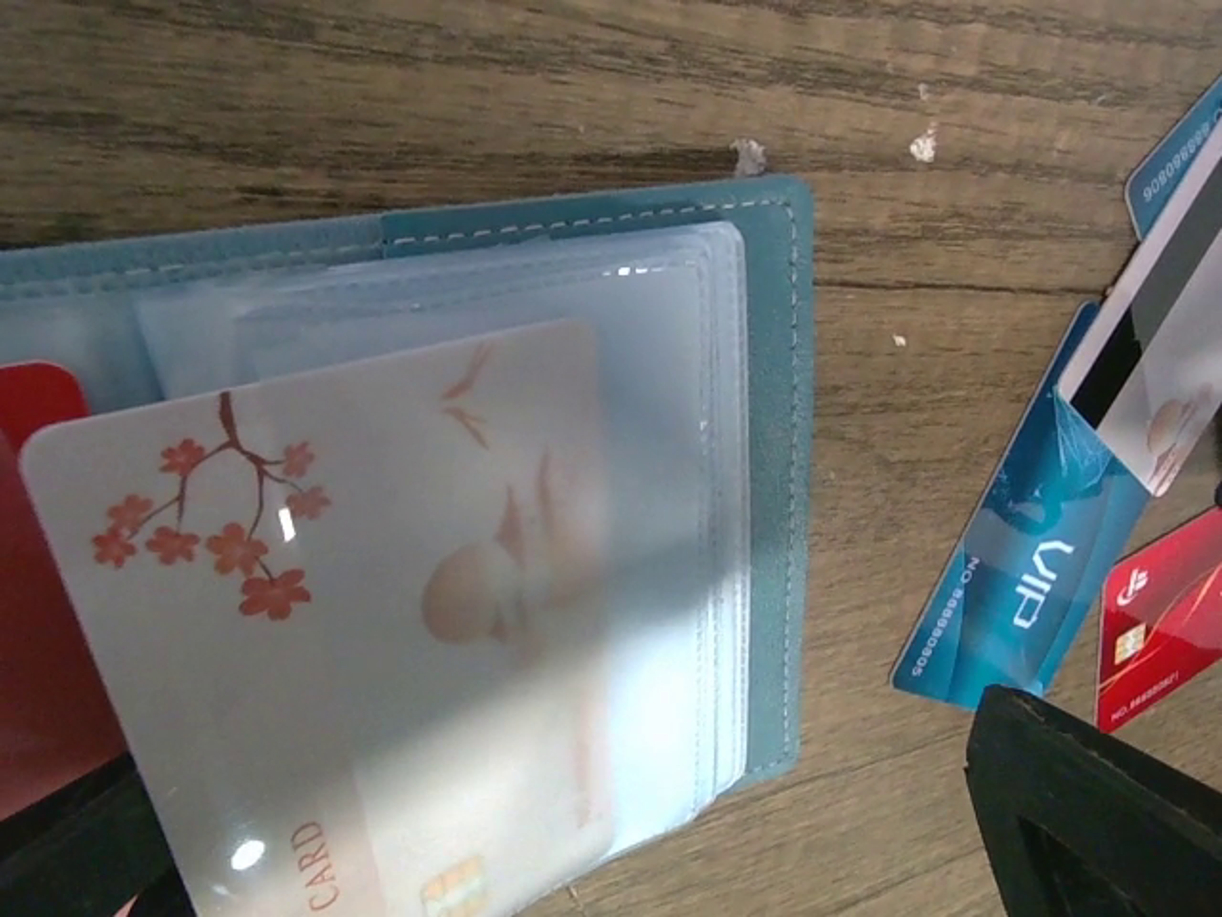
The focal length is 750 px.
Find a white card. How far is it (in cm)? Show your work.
Pixel: (333, 572)
Endpoints: (116, 702), (602, 602)
Size in pixels = √((602 − 116)² + (702 − 602)²) = 496 px
Physical size ≈ 5.4 cm
Depth = focal length × physical size ÷ size in pixels = 750 × 5.4 ÷ 496 = 8.2 cm
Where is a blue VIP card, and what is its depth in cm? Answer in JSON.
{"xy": [1058, 511], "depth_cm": 15.7}
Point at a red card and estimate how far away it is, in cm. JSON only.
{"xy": [1159, 621], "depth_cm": 18.9}
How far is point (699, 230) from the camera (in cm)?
9.5
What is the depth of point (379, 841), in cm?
8.6
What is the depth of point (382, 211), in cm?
8.7
